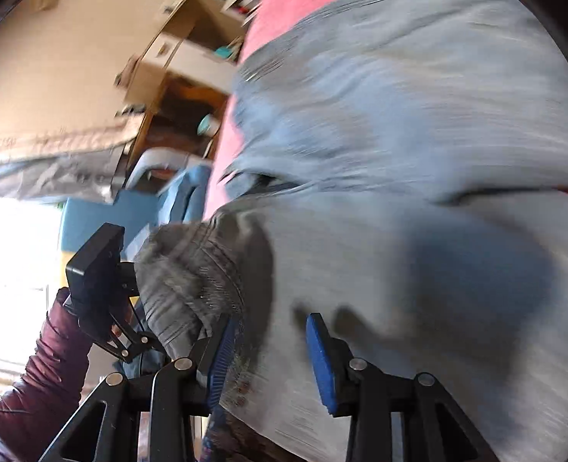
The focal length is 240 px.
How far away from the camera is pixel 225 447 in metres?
0.205

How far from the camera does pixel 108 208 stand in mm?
1010

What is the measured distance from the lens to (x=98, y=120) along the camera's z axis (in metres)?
1.127

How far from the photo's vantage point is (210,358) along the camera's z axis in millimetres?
75

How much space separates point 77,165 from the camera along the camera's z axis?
872 mm

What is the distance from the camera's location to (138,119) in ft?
3.253

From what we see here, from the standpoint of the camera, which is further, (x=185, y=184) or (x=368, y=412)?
(x=185, y=184)

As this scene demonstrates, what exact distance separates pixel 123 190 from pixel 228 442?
1269mm

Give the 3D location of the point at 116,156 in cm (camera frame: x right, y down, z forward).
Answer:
(-87.4, -42.2, 97.7)

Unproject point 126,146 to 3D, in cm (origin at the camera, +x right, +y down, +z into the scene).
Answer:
(-80.9, -46.9, 98.2)

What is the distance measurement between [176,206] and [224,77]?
1025mm

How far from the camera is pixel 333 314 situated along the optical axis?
0.423ft

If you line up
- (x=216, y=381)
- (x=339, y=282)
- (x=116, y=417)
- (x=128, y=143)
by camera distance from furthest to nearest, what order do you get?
(x=128, y=143), (x=339, y=282), (x=216, y=381), (x=116, y=417)

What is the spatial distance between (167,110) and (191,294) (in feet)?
4.908

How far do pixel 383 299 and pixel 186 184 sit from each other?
783 millimetres

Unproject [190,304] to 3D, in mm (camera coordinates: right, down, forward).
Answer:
(-66, 51, 152)

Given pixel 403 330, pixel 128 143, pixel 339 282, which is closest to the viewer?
pixel 403 330

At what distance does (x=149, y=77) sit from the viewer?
3.374 feet

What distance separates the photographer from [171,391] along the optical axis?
2.14 inches

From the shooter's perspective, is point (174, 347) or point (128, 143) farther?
point (128, 143)

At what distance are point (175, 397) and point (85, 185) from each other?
1422 mm

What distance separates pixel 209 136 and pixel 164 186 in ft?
1.245
